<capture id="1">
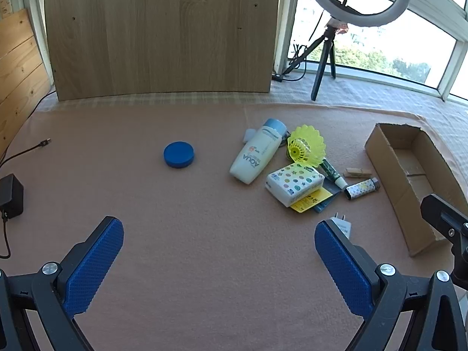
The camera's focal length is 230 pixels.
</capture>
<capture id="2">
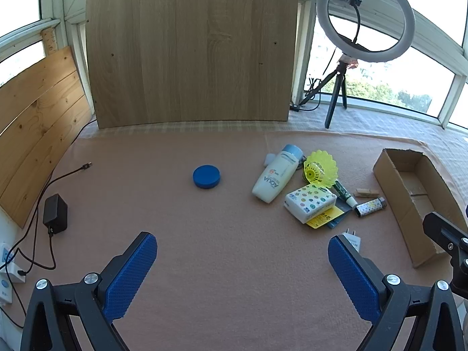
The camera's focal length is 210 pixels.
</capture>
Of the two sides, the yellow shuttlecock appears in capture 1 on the right.
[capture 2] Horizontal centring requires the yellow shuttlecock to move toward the left.
